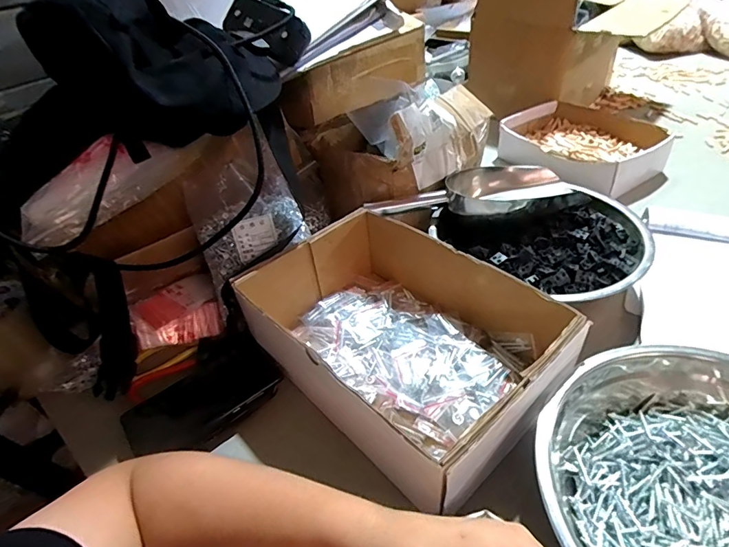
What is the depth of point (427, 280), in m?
0.400
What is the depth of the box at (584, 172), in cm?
77.2
